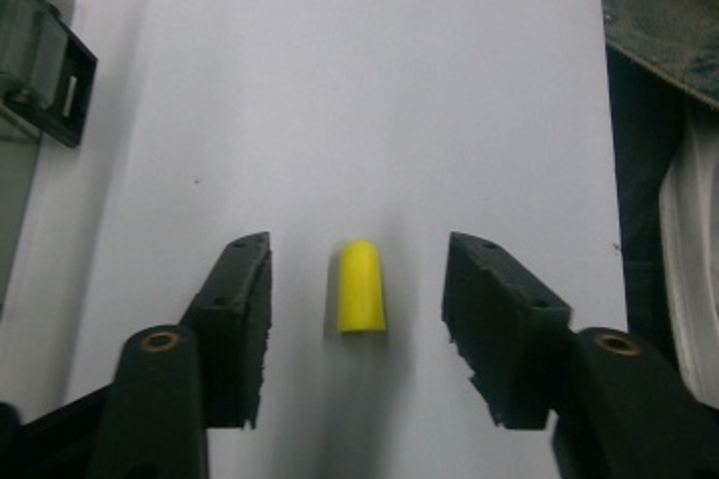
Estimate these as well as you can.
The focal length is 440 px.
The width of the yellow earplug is 1 cm.
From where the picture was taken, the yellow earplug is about 11 cm away.
